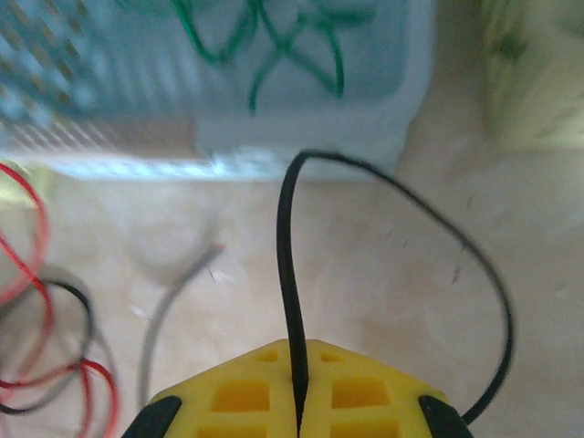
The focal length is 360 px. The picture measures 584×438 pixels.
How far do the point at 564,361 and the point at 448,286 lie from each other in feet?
0.164

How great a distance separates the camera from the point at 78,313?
208 mm

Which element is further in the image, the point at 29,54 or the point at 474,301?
the point at 29,54

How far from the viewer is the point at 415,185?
0.550ft

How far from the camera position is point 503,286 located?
15.0cm

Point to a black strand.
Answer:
(286, 264)

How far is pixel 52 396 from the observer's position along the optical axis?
203 millimetres

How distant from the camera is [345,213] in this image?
0.573ft

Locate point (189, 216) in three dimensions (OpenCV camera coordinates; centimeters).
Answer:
(-5.7, -0.3, 19.9)

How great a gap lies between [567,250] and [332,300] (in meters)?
0.100

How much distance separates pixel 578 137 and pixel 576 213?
3.1 centimetres

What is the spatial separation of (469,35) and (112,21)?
0.220 metres

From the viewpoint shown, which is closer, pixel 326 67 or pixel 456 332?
pixel 456 332

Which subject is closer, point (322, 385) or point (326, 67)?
point (322, 385)

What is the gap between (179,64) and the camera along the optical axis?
215 mm

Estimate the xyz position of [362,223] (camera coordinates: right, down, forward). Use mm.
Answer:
(34, 0, 172)

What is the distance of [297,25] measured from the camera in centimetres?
19.8

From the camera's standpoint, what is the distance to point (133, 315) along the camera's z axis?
198mm
